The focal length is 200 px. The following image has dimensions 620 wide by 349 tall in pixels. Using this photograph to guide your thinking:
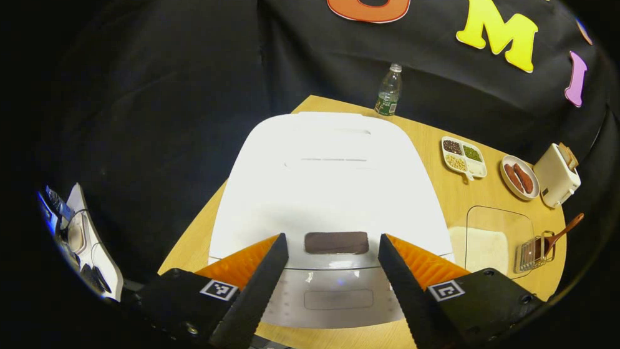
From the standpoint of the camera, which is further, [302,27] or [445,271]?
[302,27]

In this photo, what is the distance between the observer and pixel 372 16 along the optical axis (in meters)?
0.387

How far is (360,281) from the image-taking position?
0.457 ft

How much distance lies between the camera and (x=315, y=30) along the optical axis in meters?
0.478

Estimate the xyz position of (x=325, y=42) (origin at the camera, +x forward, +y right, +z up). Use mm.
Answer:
(500, 34, 473)

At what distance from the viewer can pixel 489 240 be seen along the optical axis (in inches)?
9.85

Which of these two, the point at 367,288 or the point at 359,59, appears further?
the point at 359,59

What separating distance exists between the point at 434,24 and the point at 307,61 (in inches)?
17.52

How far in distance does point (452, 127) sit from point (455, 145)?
178 millimetres

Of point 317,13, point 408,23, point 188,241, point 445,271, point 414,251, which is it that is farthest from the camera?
point 317,13

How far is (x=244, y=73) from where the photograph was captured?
59.5cm

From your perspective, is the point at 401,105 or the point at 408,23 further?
the point at 401,105

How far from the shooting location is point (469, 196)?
34.3 cm

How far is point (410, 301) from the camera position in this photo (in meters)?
0.075

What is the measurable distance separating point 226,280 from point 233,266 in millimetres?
16

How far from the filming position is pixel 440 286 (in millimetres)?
65

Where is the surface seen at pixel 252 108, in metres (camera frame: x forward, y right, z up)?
(0.718, -0.233, 0.286)

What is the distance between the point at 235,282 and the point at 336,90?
675 millimetres

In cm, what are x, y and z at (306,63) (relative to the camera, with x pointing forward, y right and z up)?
(58.5, -2.5, 42.8)

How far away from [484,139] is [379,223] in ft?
2.346

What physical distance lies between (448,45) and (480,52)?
11.6cm

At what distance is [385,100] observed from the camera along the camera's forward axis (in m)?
0.430

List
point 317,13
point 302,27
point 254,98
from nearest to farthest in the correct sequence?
point 317,13
point 302,27
point 254,98
